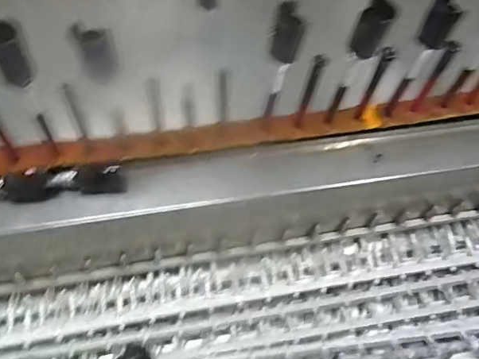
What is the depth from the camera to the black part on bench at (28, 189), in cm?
68.5
